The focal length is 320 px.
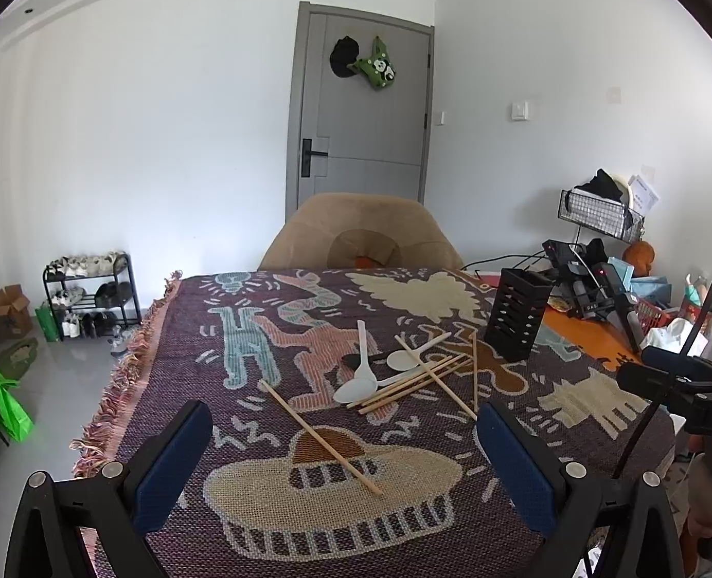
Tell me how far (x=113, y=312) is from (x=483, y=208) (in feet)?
7.317

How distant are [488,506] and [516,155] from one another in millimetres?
1363

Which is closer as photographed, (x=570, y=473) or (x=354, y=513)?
(x=570, y=473)

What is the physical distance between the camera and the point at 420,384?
0.368 m

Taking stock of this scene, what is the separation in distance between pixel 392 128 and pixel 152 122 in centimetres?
146.6

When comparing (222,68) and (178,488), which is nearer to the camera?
(178,488)

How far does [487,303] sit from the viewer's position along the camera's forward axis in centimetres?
63.3

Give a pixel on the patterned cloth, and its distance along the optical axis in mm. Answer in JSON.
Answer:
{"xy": [248, 507], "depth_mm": 200}

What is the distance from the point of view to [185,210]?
5.438 ft

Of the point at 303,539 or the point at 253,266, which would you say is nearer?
the point at 303,539

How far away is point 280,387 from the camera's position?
13.68 inches

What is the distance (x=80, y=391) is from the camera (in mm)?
1102

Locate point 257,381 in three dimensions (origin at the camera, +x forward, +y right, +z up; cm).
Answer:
(35.2, -11.6, -11.0)

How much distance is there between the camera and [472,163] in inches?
58.64

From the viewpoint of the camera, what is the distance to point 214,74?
54.57 inches

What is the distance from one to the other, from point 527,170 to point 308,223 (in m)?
0.936

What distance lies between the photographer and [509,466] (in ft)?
0.257

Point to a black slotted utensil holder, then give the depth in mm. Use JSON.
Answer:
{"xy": [518, 315], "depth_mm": 415}

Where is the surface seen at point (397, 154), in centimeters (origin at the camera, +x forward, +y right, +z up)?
(188.7, 27.1, 85.9)

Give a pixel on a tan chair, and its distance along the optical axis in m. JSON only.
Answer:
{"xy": [361, 232], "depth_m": 0.935}
